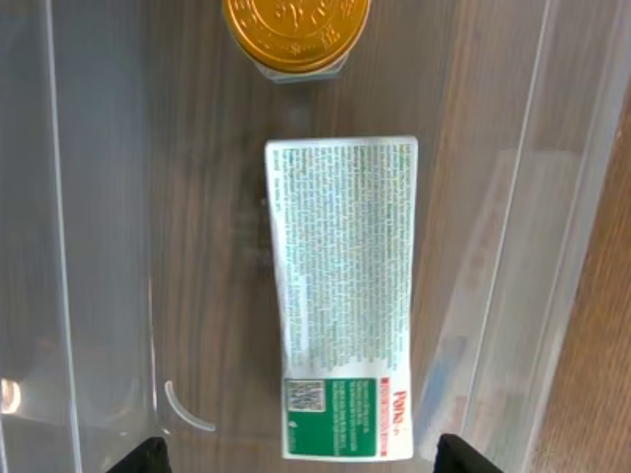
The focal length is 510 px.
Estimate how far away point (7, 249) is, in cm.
21.6
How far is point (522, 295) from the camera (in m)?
0.211
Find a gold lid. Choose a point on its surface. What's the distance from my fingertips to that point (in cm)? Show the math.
Where the fingertips would meet: at (301, 463), depth ≈ 9.5 cm
Gold lid: at (296, 33), depth ≈ 13.3 cm
Ahead = object depth - fingertip depth = 13.3 - 9.5 = 3.8 cm
Right of the fingertips ≈ -0.2 cm
Down from the fingertips ≈ -10.0 cm
Total distance = sqrt(ahead^2 + right^2 + down^2) = sqrt(3.8^2 + (-0.2)^2 + (-10.0)^2) = 10.7 cm
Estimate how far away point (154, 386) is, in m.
0.233
